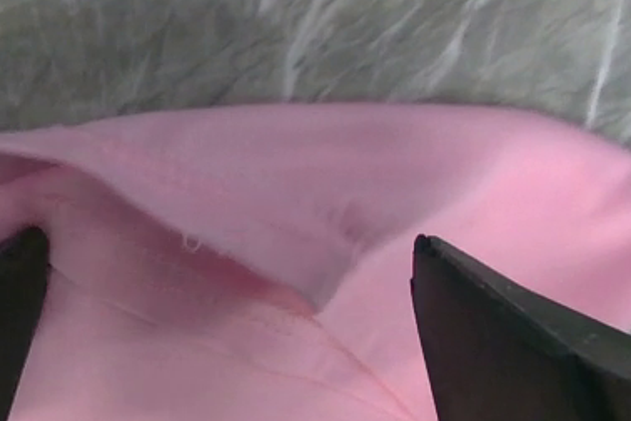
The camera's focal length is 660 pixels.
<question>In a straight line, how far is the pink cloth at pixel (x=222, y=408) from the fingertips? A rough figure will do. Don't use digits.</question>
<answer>Six centimetres.</answer>
